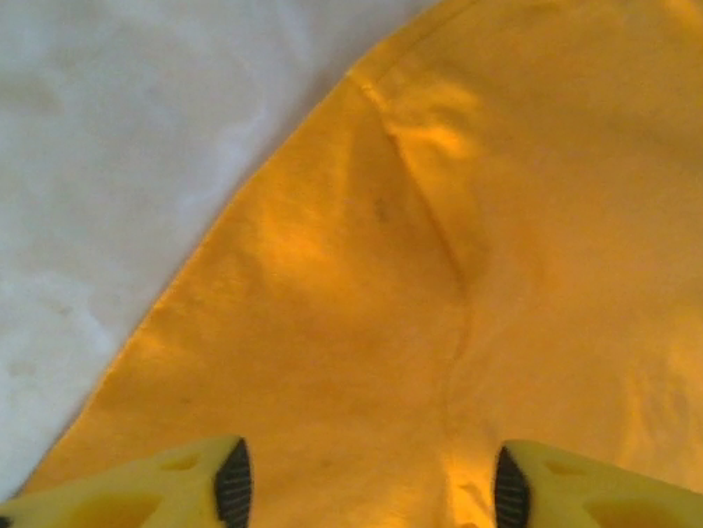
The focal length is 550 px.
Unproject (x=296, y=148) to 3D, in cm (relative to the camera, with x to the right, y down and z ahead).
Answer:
(-1.6, -3.5, 16.8)

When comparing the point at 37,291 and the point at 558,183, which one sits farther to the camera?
the point at 558,183

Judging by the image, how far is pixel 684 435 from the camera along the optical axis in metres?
0.342

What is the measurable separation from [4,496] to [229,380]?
6.5 cm

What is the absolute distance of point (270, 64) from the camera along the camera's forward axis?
0.521 ft

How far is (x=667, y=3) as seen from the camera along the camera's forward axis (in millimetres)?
243

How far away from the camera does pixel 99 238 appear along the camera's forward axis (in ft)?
0.478

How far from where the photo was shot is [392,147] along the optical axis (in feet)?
0.605

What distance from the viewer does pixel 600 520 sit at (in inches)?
2.79

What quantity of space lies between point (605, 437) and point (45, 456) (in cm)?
26.4

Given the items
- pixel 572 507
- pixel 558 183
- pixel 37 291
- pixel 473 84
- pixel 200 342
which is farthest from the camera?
pixel 558 183

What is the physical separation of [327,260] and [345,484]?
0.082m

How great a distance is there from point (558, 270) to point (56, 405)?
19.7 centimetres

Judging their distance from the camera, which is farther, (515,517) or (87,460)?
(87,460)

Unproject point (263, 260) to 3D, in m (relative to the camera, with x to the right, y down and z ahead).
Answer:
(-0.027, -0.001, 0.170)

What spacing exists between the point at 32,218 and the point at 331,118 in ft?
0.287

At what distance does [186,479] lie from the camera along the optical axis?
0.075 m

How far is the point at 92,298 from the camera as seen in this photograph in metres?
0.148

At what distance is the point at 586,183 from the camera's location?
9.39 inches

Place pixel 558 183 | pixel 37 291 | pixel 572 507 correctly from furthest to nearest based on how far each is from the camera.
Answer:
pixel 558 183 → pixel 37 291 → pixel 572 507

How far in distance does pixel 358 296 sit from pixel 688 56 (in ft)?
0.678

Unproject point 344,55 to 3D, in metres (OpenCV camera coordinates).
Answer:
(-0.002, -0.065, 0.170)
